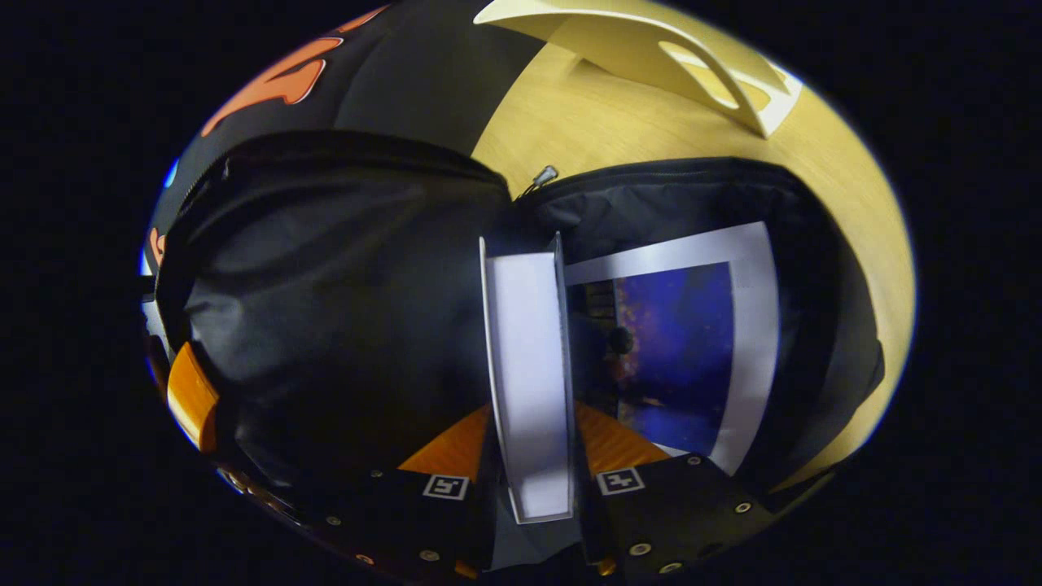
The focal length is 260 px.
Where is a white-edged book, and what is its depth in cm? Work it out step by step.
Location: (527, 366)
Endpoints: (490, 382), (570, 376)
Size in pixels = √((570 - 490)² + (382 - 376)²) = 80 px
Real size ≈ 3.6 cm
Distance from the camera = focal length × real size / size in pixels = 260 × 3.6 / 80 = 11.7 cm
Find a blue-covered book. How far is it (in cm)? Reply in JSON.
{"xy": [693, 342], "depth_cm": 12.1}
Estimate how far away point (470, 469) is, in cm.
7.6
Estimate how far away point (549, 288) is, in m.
0.117
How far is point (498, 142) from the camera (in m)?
0.385
